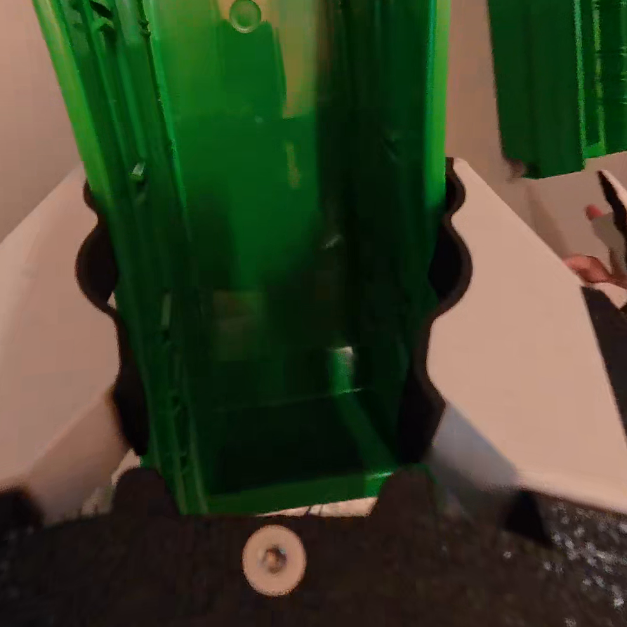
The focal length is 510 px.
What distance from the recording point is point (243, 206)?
0.188 meters

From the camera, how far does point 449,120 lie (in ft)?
1.613

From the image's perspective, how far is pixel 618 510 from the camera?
6.7 cm

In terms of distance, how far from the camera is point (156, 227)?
149 millimetres

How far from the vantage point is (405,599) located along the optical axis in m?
0.055

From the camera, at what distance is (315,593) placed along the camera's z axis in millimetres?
55

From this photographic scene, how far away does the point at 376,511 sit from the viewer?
64 mm

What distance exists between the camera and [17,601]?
0.052 metres
